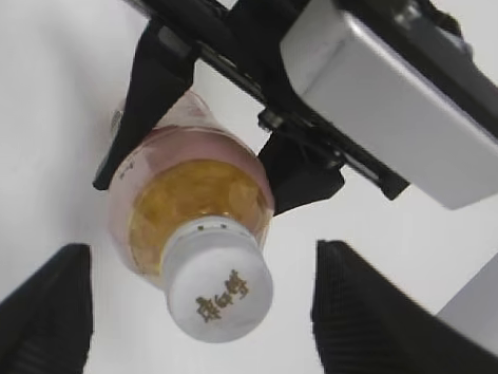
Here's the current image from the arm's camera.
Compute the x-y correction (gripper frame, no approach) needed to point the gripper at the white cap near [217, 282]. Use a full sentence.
In gripper coordinates, pointing the fingers straight at the white cap near [217, 282] calls for a shift of 4 millimeters to the right and 20 millimeters down.
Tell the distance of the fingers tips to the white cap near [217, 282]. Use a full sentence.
The separation between the fingertips and the white cap near [217, 282] measures 35 millimeters.
